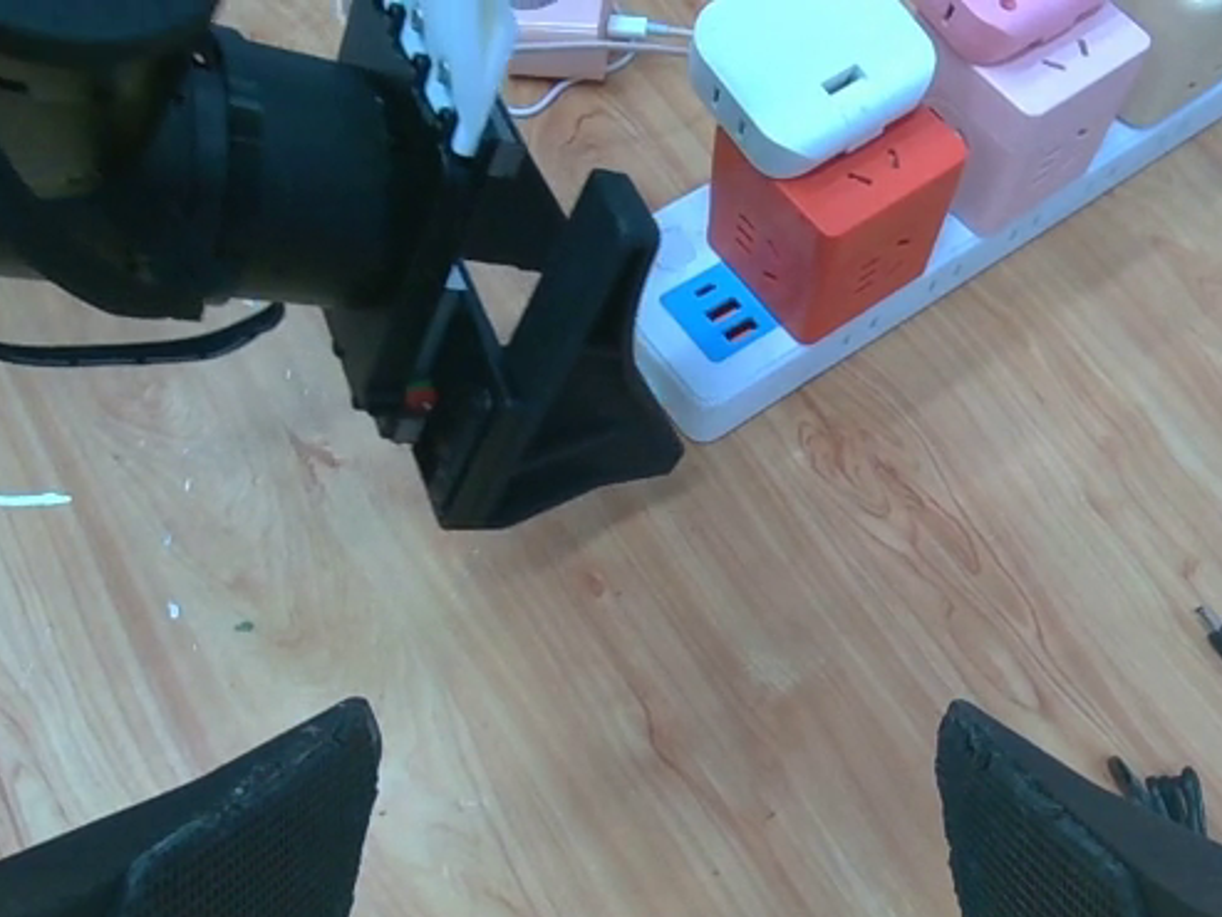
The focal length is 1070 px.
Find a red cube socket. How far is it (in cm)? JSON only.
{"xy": [826, 236], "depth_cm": 31.7}
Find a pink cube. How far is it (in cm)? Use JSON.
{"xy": [1032, 110], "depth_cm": 33.9}
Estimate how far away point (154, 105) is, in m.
0.17
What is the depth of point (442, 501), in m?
0.28
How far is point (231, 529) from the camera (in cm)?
36.7
